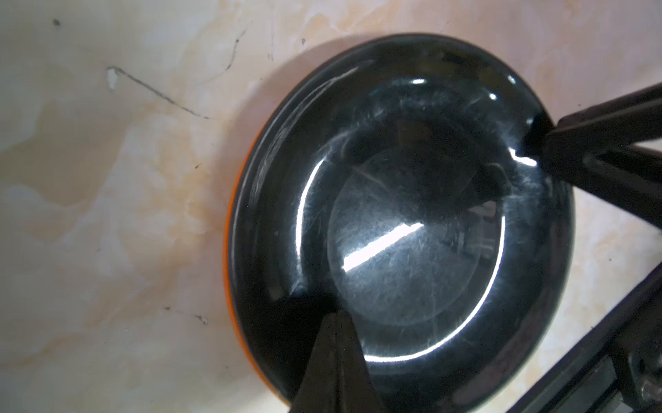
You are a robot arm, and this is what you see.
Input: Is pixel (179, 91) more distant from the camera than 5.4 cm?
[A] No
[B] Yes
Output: B
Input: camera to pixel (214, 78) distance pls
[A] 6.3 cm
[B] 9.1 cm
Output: B
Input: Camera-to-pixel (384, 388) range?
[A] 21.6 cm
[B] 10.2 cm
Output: B
